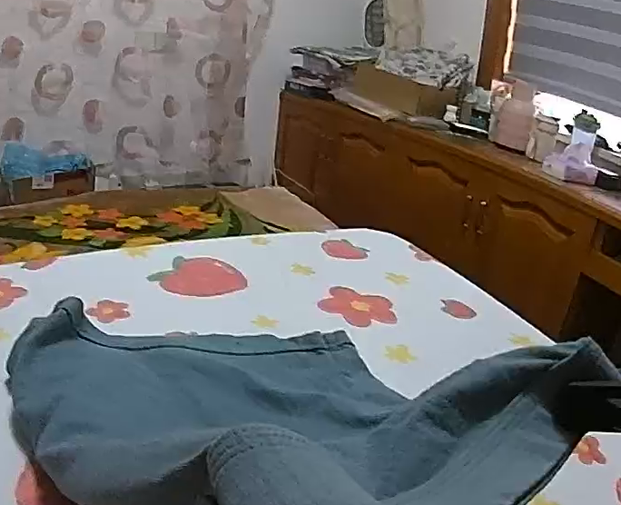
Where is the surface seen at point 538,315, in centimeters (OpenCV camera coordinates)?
(60.5, 14.0, 139.7)

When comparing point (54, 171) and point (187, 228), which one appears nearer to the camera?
point (187, 228)

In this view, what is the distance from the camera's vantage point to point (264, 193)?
5.176 feet

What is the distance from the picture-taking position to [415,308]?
1.512 ft

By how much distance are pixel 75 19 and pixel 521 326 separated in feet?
5.958

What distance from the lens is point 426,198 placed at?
1696mm

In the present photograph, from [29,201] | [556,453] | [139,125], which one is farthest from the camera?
[139,125]

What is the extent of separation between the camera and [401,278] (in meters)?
0.514

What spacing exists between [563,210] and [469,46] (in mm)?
886

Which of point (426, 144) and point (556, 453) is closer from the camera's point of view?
point (556, 453)

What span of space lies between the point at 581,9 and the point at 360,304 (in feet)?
5.504

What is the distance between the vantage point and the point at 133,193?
139.5 centimetres

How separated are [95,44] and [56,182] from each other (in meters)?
0.529

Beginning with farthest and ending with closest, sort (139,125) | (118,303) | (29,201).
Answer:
(139,125) → (29,201) → (118,303)

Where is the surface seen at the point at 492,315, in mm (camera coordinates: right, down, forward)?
(161, 50, 476)

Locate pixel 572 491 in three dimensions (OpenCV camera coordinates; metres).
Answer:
(0.156, 0.127, 0.278)

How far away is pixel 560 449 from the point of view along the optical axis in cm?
15.4

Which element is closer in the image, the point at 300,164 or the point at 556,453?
the point at 556,453

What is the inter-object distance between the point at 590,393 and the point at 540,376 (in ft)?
0.061

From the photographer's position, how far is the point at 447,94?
1.839 meters

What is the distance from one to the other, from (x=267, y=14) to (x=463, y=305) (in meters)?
1.879

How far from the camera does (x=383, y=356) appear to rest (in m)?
0.383

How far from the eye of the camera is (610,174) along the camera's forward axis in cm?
143.7
